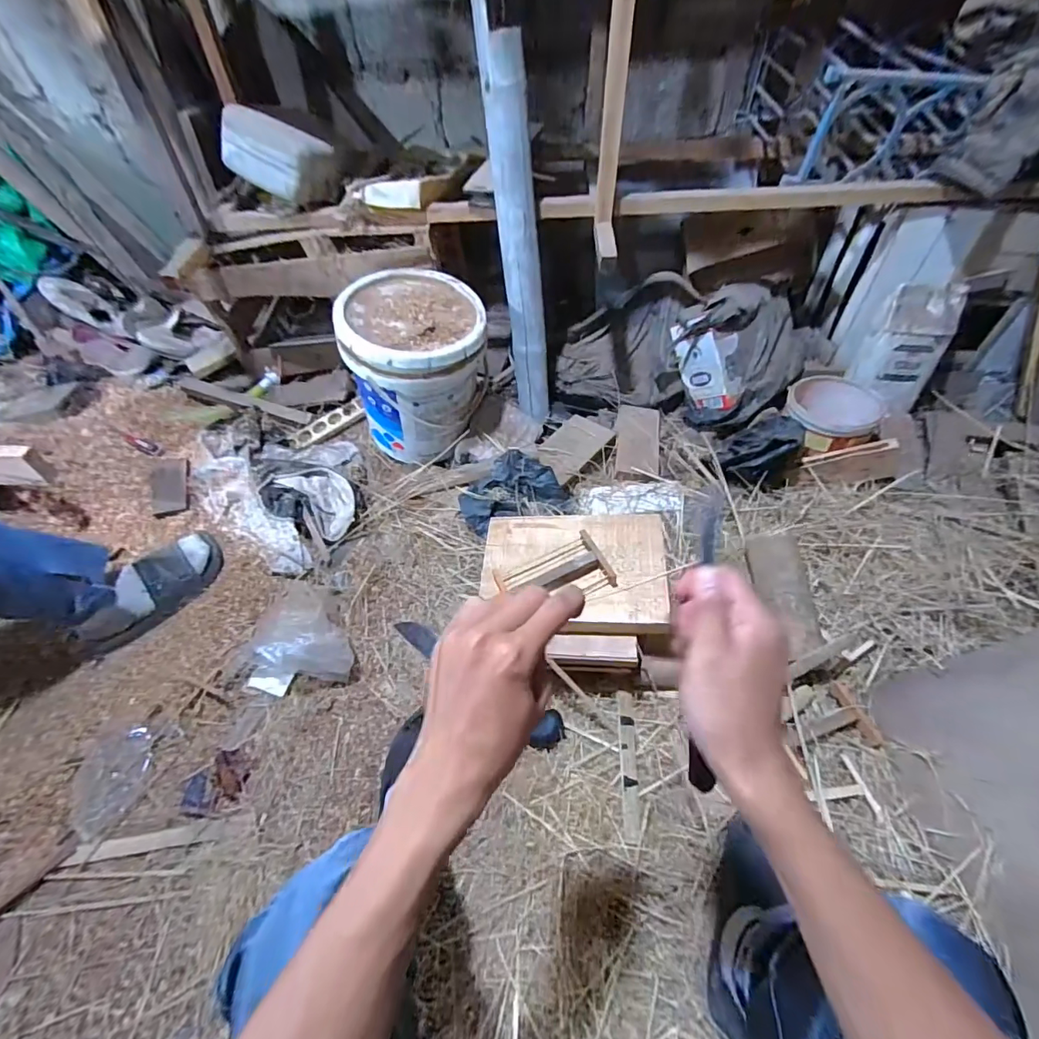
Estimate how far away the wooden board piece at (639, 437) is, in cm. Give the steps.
Opposite edges: (636, 406), (635, 476)
True span ≈ 17.1 cm
Apparent span = √((636 - 635)² + (476 - 406)²) = 70 px
Focal length ≈ 490 px
Distance = focal length · true span / apparent span = 490 · 17.1 / 70 = 119.7 cm
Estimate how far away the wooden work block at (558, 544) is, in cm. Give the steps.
Opposite edges: (480, 575), (669, 575)
True span ≈ 30.4 cm
Apparent span = 669 - 480 = 189 px
Distance = focal length · true span / apparent span = 490 · 30.4 / 189 = 78.8 cm
